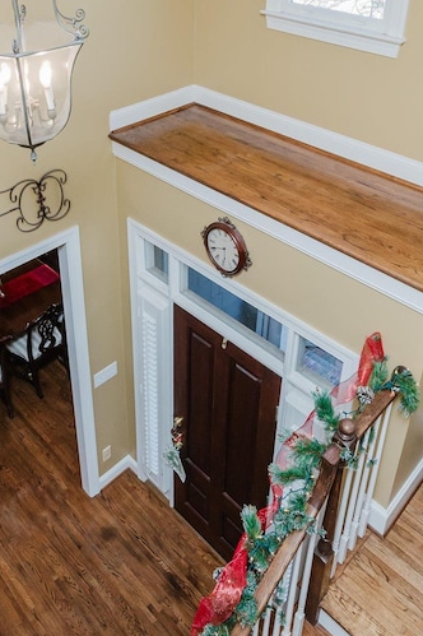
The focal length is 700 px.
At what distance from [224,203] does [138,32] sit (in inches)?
51.2

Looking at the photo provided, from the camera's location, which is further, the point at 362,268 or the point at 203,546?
the point at 203,546

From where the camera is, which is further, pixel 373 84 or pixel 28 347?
pixel 28 347

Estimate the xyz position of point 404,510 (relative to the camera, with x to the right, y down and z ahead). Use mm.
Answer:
(1082, 1081, 3885)

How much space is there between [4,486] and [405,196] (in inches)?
162

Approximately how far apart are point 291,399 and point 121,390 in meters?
1.95

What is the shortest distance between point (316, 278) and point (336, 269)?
0.55ft

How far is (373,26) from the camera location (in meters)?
3.82

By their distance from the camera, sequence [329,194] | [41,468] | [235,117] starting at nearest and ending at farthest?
1. [329,194]
2. [235,117]
3. [41,468]

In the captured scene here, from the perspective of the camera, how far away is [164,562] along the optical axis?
5406 mm

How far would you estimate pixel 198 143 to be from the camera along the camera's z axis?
4531 millimetres

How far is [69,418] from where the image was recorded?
6768 millimetres

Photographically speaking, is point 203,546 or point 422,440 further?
point 203,546

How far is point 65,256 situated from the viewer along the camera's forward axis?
4.82 metres

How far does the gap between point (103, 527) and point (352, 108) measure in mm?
3669

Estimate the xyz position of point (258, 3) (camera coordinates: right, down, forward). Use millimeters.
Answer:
(261, -1789, 4359)

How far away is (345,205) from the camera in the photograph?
3793mm

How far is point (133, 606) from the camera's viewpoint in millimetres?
5061

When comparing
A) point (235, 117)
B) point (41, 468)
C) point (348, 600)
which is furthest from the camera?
point (41, 468)

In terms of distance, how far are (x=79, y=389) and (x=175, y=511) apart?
4.48 ft

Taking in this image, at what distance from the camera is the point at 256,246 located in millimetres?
3969

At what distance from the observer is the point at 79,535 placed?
18.3 feet

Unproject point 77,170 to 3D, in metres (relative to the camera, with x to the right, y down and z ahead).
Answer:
(-0.85, -0.91, 4.57)
